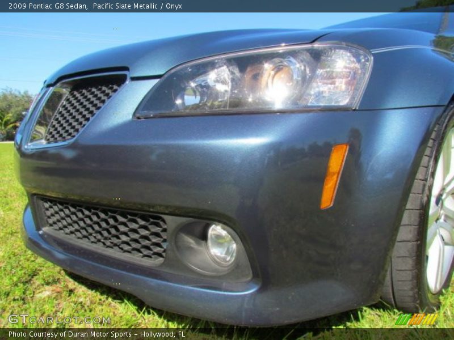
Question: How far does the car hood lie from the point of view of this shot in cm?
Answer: 161 centimeters

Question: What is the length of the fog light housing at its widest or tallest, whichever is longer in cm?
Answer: 11 centimeters

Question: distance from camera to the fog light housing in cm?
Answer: 157 centimeters

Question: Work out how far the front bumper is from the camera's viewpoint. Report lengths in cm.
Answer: 141 centimeters

